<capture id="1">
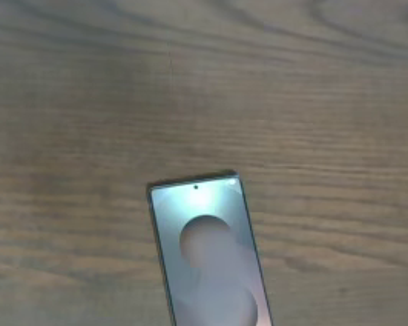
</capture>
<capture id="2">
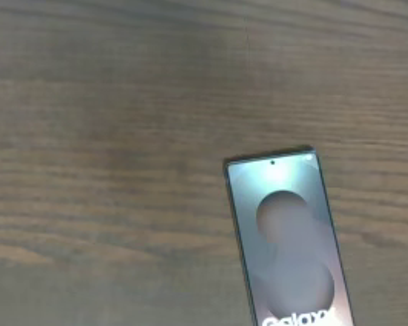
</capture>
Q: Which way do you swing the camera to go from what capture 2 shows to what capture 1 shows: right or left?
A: right
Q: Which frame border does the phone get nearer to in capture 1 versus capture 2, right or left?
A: left
